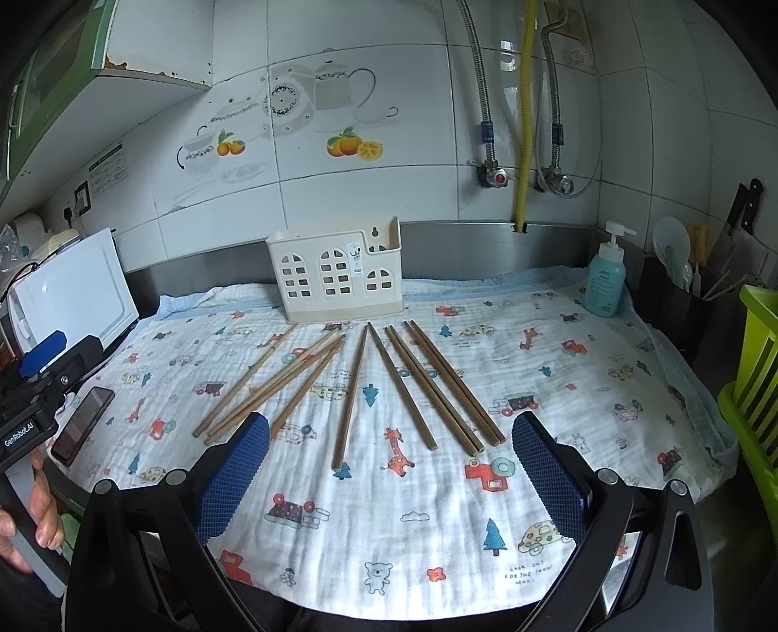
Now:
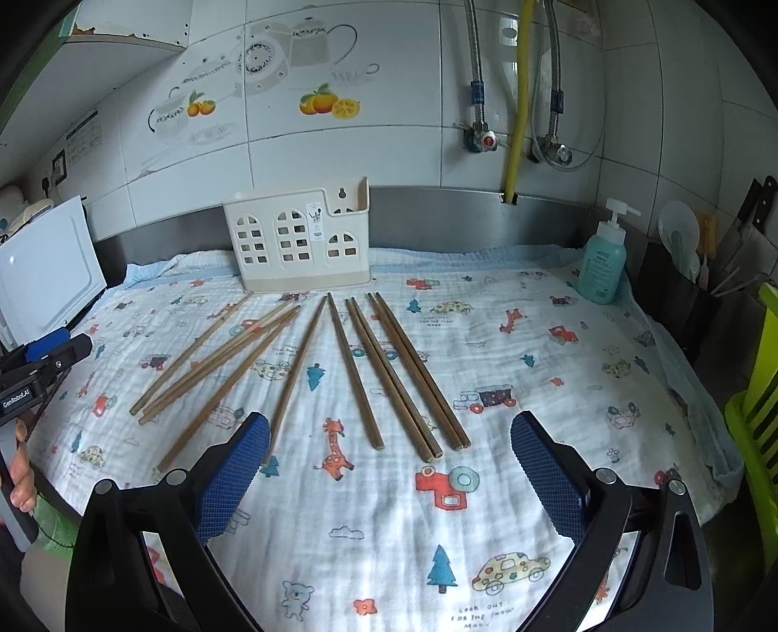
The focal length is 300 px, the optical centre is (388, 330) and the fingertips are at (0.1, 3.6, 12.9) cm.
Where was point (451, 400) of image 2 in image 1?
[486, 407]
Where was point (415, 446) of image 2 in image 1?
[462, 445]
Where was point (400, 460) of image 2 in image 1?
[451, 456]
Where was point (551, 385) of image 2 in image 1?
[566, 390]
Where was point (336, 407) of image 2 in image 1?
[392, 419]
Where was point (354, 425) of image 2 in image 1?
[410, 432]
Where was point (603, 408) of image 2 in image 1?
[611, 405]
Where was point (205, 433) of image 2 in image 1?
[276, 448]
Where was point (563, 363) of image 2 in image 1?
[575, 371]
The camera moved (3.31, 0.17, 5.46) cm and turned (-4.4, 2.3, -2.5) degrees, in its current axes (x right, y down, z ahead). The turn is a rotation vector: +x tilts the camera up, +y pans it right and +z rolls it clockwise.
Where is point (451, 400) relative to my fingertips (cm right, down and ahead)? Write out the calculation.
Same point in image 1: (486, 407)
Lens distortion: too large to triangulate
Depth by eye ≈ 24.8 cm
Right of the camera ≈ 5.4 cm
Down from the camera ≈ 6.0 cm
Offset = (right, down, depth) - fingertips = (5.4, 6.0, 24.8) - (0.1, 3.6, 12.9) = (5.3, 2.4, 11.9) cm
Would the fingertips close on that exact spot? no
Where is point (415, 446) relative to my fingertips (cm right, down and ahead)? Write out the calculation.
Same point in image 1: (462, 445)
Lens distortion: too large to triangulate
Depth by eye ≈ 21.4 cm
Right of the camera ≈ 2.1 cm
Down from the camera ≈ 8.7 cm
Offset = (right, down, depth) - fingertips = (2.1, 8.7, 21.4) - (0.1, 3.6, 12.9) = (2.0, 5.1, 8.5) cm
Would the fingertips close on that exact spot? no
